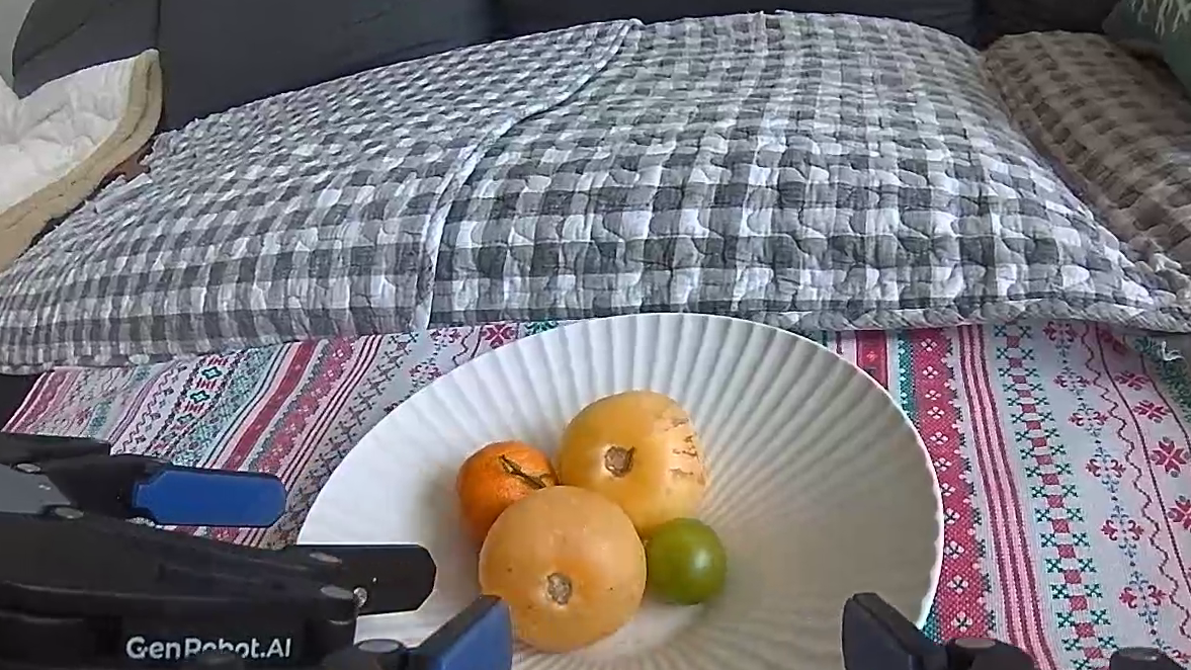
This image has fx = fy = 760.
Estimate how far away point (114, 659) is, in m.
0.093
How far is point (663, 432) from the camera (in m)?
0.251
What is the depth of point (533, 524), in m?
0.221
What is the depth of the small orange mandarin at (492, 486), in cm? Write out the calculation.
True size ≈ 3.5 cm
Edges: (460, 512), (539, 449)
Apparent size = √((539 - 460)² + (512 - 449)²) = 101 px
Depth = focal length · true size / apparent size = 760 · 3.5 / 101 = 26.3 cm
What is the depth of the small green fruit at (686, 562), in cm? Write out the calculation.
True size ≈ 2.8 cm
Edges: (684, 517), (688, 605)
Apparent size = √((688 - 684)² + (605 - 517)²) = 88 px
Depth = focal length · true size / apparent size = 760 · 2.8 / 88 = 24.2 cm
